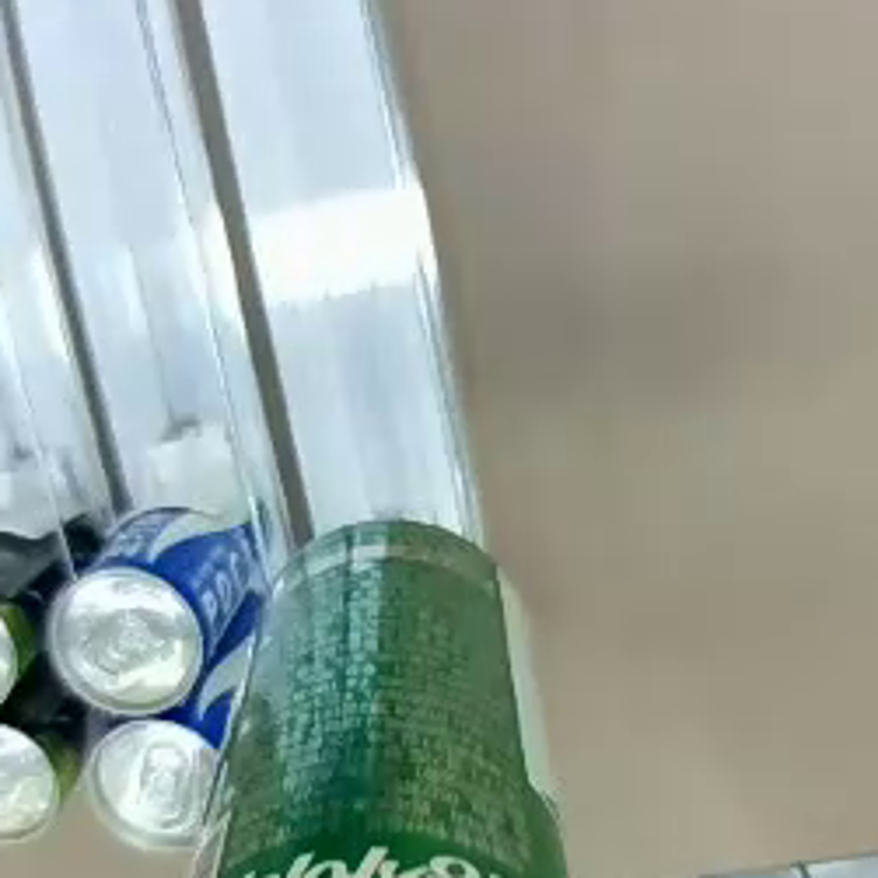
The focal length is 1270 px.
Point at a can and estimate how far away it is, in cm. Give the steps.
Position in the image: (169, 582)
Opposite edges: (97, 564), (216, 643)
Size in the image = sqrt((216 - 97)^2 + (643 - 564)^2) = 143 px
Actual size ≈ 4.6 cm
Depth = focal length * actual size / size in the image = 1270 * 4.6 / 143 = 40.9 cm
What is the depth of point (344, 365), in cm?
50.1
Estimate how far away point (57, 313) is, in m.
0.504
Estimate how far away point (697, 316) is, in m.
0.488
